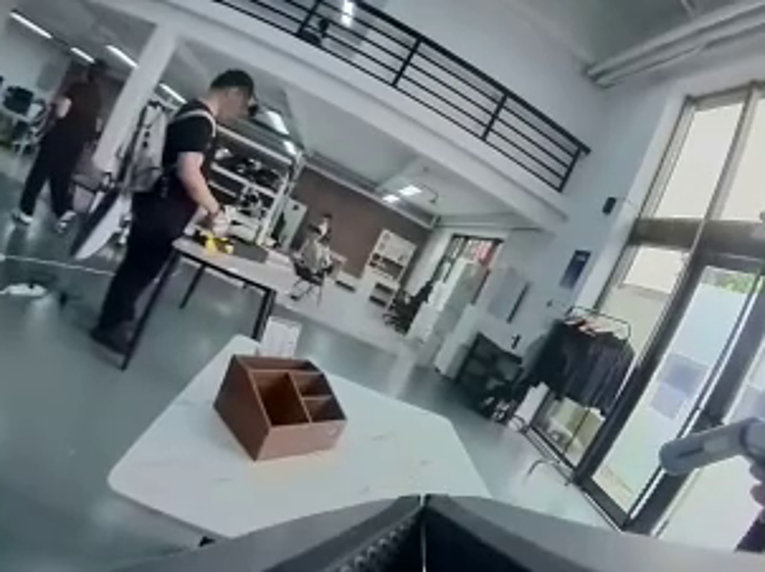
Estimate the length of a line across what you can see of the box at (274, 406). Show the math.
Real size: about 24.4 cm
Edges: (214, 406), (340, 406)
Size in the image = 340 - 214 = 126 px
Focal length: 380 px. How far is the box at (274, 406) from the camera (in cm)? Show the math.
Depth = focal length * real size / size in the image = 380 * 24.4 / 126 = 73.6 cm
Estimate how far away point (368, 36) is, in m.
4.13
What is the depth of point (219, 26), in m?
3.48
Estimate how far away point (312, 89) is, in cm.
386.5
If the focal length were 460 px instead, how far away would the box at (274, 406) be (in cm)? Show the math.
Depth = focal length * real size / size in the image = 460 * 24.4 / 126 = 89.1 cm
